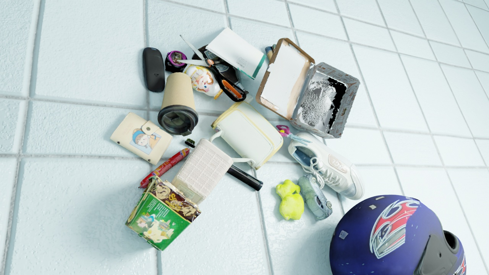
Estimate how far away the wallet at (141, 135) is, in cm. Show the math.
Opposite edges: (119, 124), (165, 151)
Physical size parallel to the image plane ≈ 11.9 cm
Size in pixels = sqrt((165 - 119)^2 + (151 - 124)^2) = 53 px
Focal length ≈ 350 px
Depth = focal length * physical size / size in pixels = 350 * 11.9 / 53 = 78.6 cm
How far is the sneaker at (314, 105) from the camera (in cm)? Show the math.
Opposite edges: (327, 76), (309, 125)
Physical size parallel to the image plane ≈ 15.6 cm
Size in pixels = sqrt((327 - 309)^2 + (125 - 76)^2) = 52 px
Depth = focal length * physical size / size in pixels = 350 * 15.6 / 52 = 105.0 cm
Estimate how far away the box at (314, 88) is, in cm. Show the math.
Opposite edges: (265, 49), (353, 101)
Physical size parallel to the image plane ≈ 26.6 cm
Size in pixels = sqrt((353 - 265)^2 + (101 - 49)^2) = 102 px
Depth = focal length * physical size / size in pixels = 350 * 26.6 / 102 = 91.3 cm
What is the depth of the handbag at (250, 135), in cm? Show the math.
Opposite edges: (221, 114), (269, 159)
Physical size parallel to the image plane ≈ 16.2 cm
Size in pixels = sqrt((269 - 221)^2 + (159 - 114)^2) = 66 px
Depth = focal length * physical size / size in pixels = 350 * 16.2 / 66 = 85.9 cm
